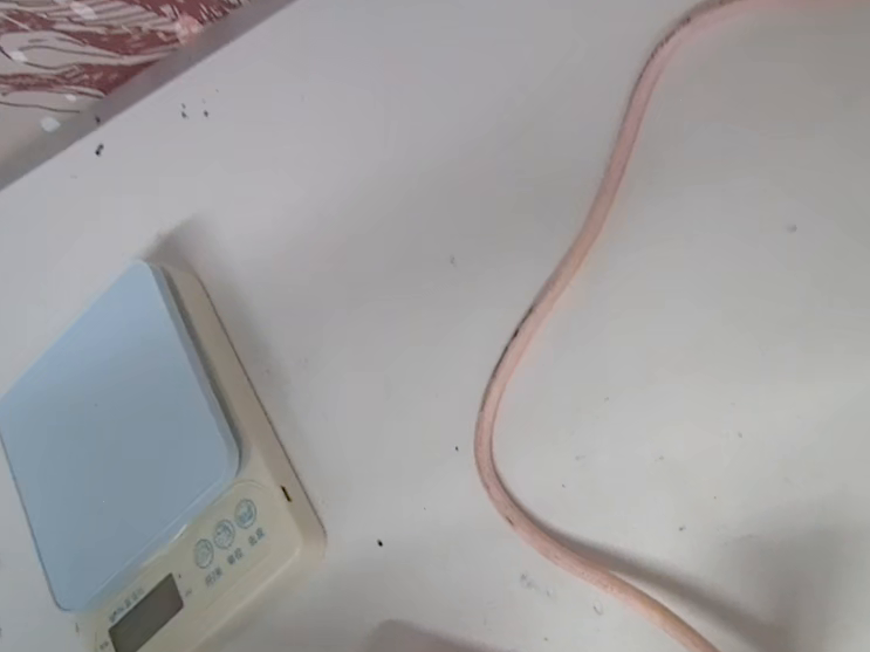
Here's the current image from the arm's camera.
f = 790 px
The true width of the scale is 13.6 centimetres.
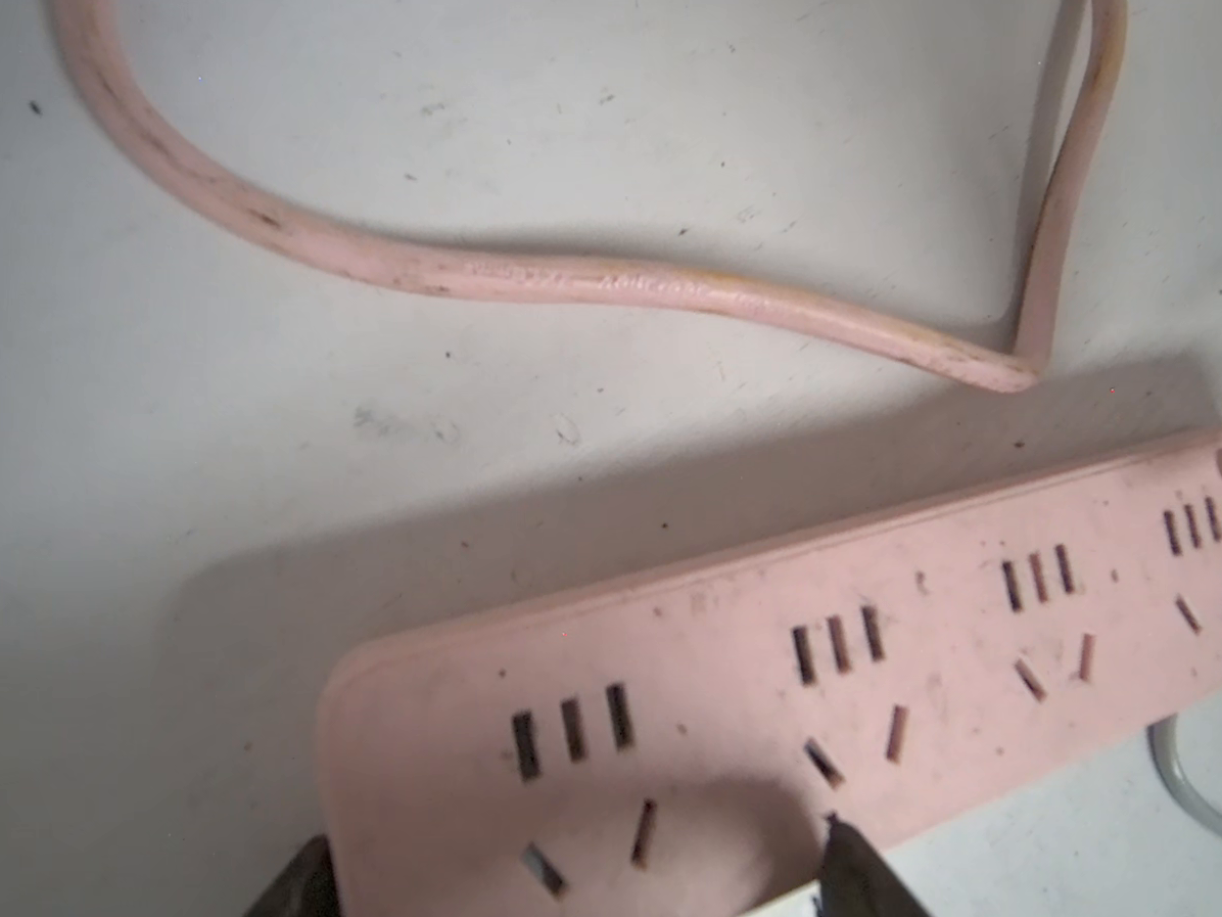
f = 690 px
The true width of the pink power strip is 4.5 centimetres.
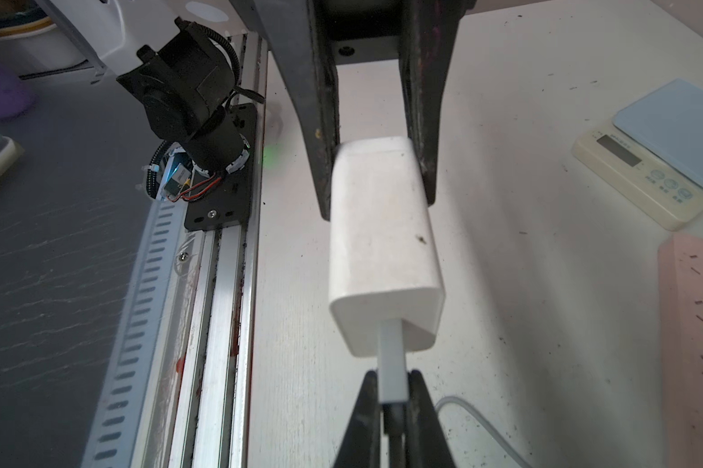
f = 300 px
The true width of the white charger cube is 2.9 centimetres.
